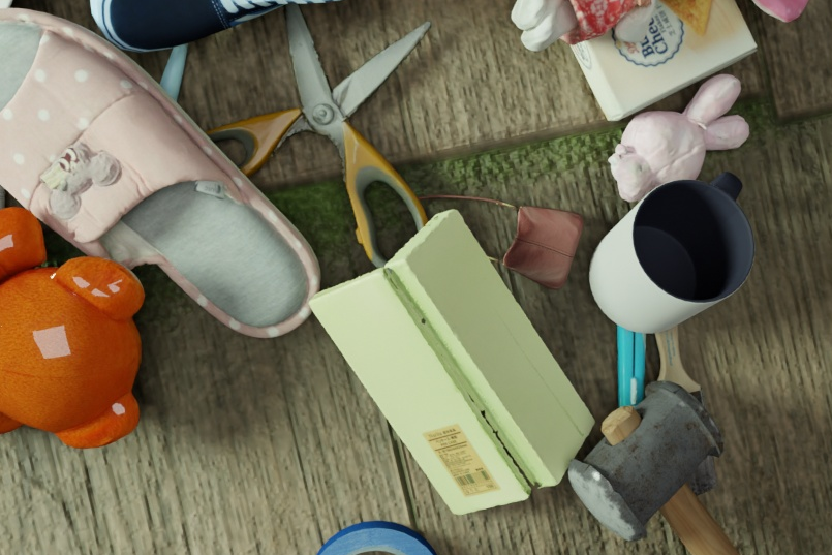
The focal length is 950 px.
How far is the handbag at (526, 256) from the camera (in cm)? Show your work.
Opposite edges: (420, 197), (582, 230)
Real span across the view ≈ 11.4 cm
Span in the image = √((582 - 420)² + (230 - 197)²) = 165 px
Distance from the camera = focal length × real span / span in the image = 950 × 11.4 / 165 = 65.6 cm
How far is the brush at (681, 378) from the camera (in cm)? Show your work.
Opposite edges: (663, 331), (712, 488)
Real span across the view ≈ 11.6 cm
Span in the image = √((712 - 663)² + (488 - 331)²) = 164 px
Distance from the camera = focal length × real span / span in the image = 950 × 11.6 / 164 = 67.2 cm
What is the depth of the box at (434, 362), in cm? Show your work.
Opposite edges: (399, 250), (555, 485)
Real span across the view ≈ 18.3 cm
Span in the image = √((555 - 399)² + (485 - 250)²) = 282 px
Distance from the camera = focal length × real span / span in the image = 950 × 18.3 / 282 = 61.6 cm
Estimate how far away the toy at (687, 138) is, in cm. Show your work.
Opposite edges: (608, 159), (740, 92)
Real span across the view ≈ 10.1 cm
Span in the image = √((740 - 608)² + (159 - 92)²) = 148 px
Distance from the camera = focal length × real span / span in the image = 950 × 10.1 / 148 = 64.8 cm
